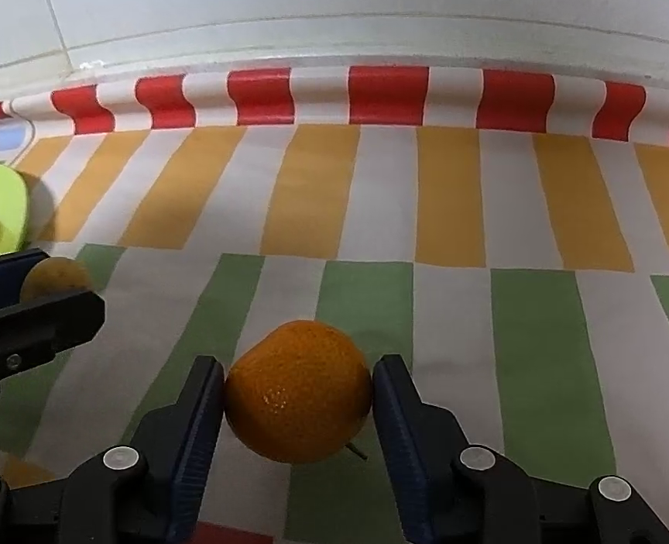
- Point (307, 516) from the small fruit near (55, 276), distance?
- 0.109 m
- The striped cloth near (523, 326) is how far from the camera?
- 0.173 m
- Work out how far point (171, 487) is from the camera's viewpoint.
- 0.073 m
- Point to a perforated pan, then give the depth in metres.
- perforated pan not visible
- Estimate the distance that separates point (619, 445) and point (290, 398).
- 0.115 m
